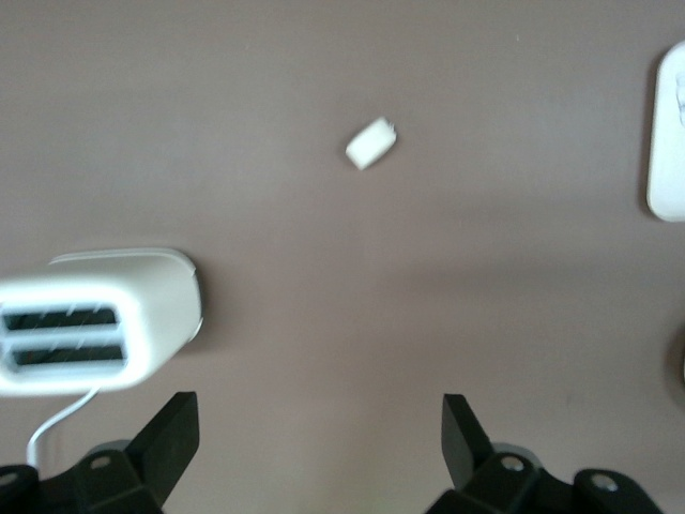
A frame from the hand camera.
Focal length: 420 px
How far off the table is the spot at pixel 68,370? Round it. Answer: Its height is 14cm.
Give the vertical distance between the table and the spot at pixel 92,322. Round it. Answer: Its height is 12cm.
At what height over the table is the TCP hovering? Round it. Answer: I'd estimate 42cm.
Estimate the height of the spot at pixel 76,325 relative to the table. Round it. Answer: It's 12cm up.
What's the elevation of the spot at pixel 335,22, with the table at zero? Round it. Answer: It's 0cm up.
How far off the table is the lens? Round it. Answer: The camera is at 57cm.
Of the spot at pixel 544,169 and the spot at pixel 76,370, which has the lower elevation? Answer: The spot at pixel 544,169 is lower.
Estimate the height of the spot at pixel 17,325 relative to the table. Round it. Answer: Its height is 14cm.
